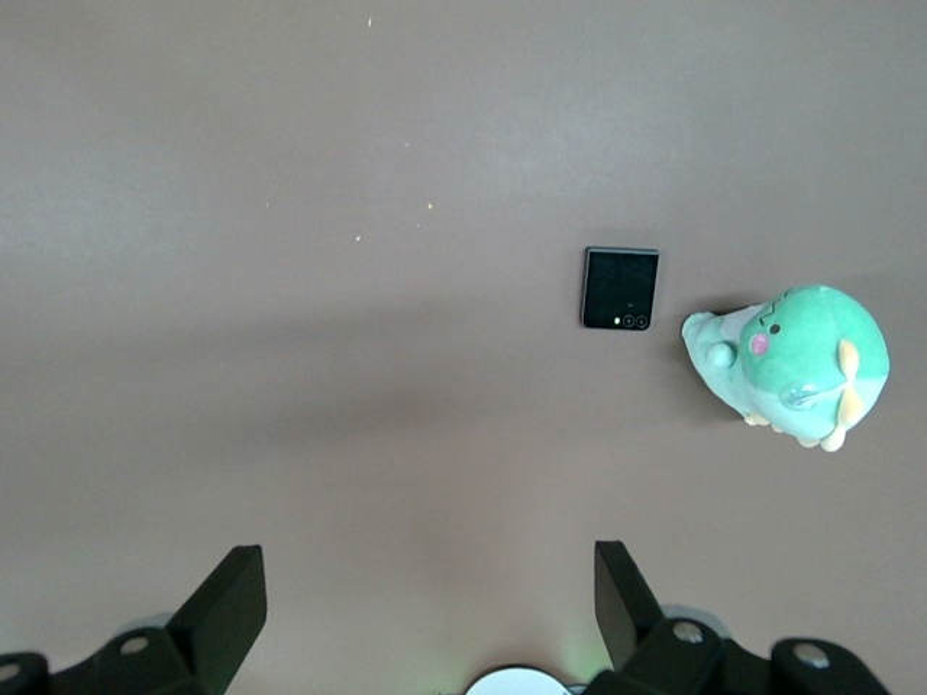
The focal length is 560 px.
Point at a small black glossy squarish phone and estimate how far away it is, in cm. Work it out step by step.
Location: (622, 288)
Endpoints: (616, 329), (622, 248)
Size in pixels = √((622 − 616)² + (329 − 248)²) = 81 px
Physical size ≈ 8.3 cm
Distance = focal length × physical size / size in pixels = 560 × 8.3 / 81 = 57.4 cm
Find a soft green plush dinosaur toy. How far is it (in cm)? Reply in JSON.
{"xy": [790, 361], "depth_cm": 42.8}
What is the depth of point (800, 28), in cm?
52.0
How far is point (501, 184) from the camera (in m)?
0.560
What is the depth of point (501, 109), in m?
0.544
